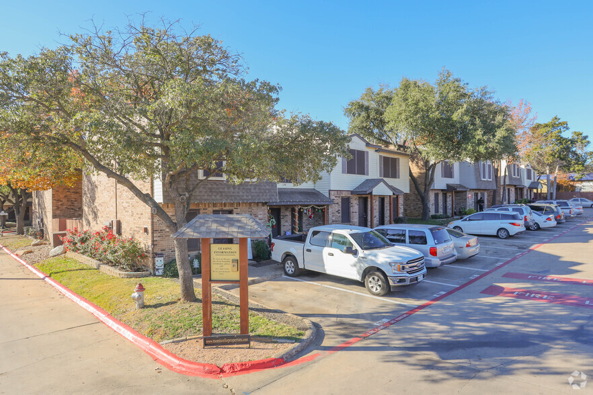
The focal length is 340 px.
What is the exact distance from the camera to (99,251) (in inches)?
550

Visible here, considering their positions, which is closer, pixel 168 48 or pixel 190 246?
pixel 168 48

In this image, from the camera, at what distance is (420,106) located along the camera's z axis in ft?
73.3

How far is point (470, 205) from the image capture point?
35812mm

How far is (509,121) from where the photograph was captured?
95.5ft

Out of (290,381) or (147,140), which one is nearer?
(290,381)

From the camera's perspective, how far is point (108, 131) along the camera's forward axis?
7.80m

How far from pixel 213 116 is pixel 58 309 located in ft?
21.9

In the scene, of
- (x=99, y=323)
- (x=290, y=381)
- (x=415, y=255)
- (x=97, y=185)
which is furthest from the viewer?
(x=97, y=185)

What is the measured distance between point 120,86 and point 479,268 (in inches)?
533

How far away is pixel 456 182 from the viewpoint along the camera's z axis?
34.2m

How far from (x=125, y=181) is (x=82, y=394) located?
5.30m

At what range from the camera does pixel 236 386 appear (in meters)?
5.22

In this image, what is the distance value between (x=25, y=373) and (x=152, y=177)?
7.51 meters

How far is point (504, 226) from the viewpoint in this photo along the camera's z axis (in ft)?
64.7

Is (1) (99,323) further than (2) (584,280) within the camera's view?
No

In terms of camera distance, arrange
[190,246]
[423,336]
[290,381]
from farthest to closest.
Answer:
[190,246], [423,336], [290,381]

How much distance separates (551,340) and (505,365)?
166 centimetres

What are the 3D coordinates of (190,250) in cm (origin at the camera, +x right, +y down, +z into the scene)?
(-427, 213, 1376)

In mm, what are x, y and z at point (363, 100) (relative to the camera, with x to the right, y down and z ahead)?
(5436, -7895, 27750)

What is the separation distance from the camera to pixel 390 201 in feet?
79.1

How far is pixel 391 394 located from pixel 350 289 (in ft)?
18.2

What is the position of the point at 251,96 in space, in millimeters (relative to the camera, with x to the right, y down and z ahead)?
(-1322, -2991, 10094)
